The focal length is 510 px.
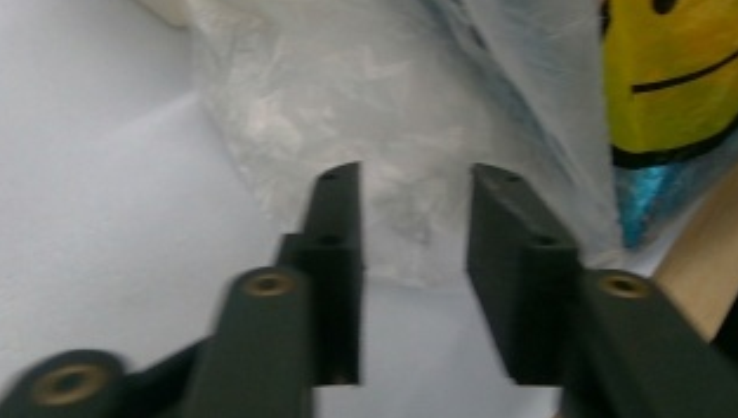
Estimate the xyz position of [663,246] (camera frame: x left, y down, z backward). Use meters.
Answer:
(-0.131, 0.017, -0.222)

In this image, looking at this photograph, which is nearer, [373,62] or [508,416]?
[508,416]

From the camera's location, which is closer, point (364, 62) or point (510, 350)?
point (510, 350)

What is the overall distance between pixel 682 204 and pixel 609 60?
77 mm

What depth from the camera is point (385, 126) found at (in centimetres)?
19.2

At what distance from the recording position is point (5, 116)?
0.227m

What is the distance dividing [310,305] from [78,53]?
0.808ft

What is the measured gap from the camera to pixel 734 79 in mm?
181

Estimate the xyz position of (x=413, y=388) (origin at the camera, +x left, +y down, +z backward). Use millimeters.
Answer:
(-15, 59, -167)

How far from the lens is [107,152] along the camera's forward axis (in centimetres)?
21.9

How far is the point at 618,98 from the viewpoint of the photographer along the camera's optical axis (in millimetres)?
167

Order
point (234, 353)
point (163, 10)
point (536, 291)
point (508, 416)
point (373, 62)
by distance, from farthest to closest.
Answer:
1. point (163, 10)
2. point (373, 62)
3. point (508, 416)
4. point (536, 291)
5. point (234, 353)

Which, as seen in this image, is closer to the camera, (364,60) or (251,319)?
(251,319)

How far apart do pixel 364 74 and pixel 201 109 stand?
9.0 centimetres

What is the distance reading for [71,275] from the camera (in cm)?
18.0

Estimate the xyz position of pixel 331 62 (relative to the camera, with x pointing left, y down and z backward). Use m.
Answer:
(0.014, -0.054, -0.192)

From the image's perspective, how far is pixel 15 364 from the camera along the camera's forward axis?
0.159m

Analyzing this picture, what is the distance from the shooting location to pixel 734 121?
0.189 m

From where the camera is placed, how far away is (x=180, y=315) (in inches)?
6.84

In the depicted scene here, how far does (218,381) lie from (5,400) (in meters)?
0.024

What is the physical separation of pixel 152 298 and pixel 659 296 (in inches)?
6.23

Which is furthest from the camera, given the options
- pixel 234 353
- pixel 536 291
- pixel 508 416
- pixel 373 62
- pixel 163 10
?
pixel 163 10

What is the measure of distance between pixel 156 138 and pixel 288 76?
71 millimetres
